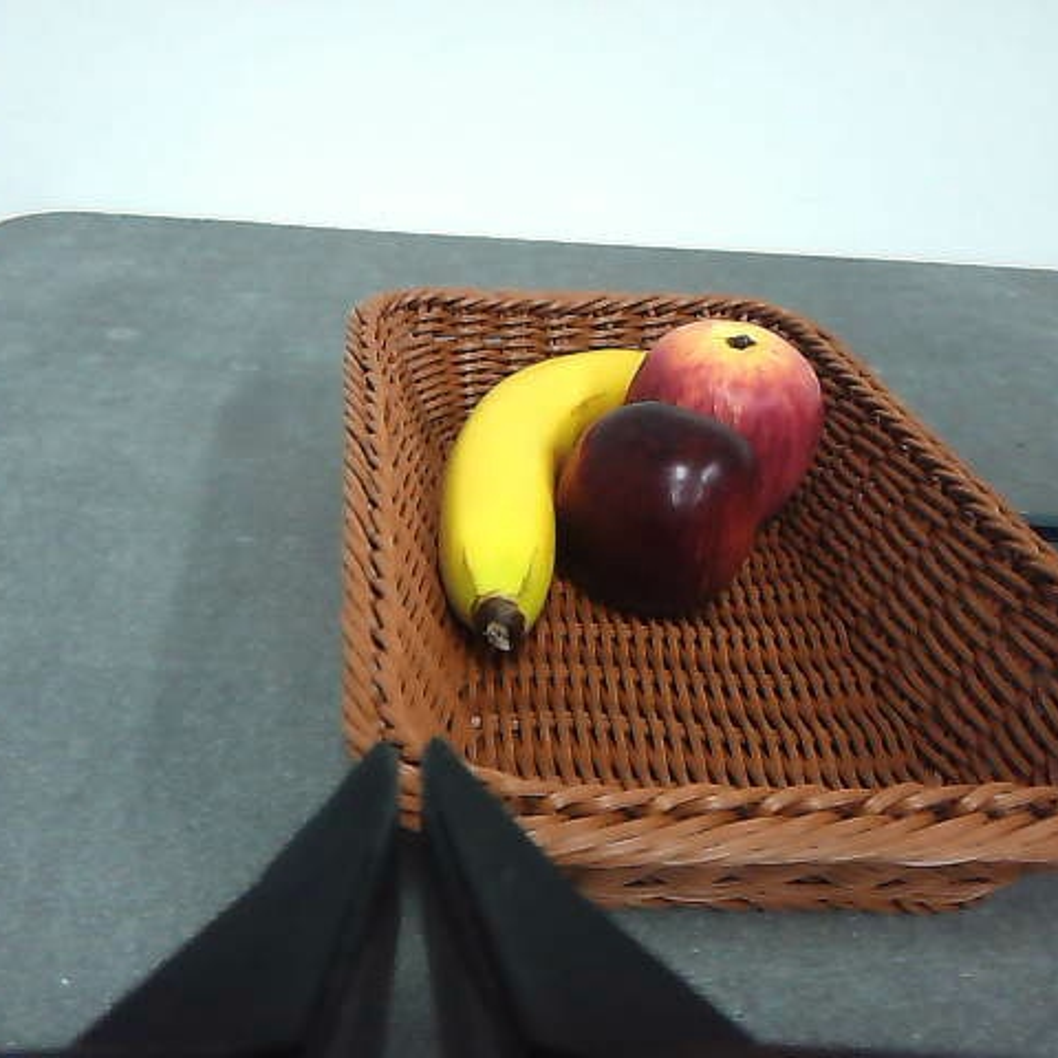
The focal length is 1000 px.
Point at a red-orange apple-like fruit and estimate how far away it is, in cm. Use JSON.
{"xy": [655, 486], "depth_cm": 29.9}
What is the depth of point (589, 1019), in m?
0.07
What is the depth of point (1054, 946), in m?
0.24
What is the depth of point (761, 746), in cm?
28.0
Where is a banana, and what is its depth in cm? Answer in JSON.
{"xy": [523, 428], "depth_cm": 34.5}
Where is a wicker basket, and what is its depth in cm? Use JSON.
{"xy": [867, 732], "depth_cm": 28.8}
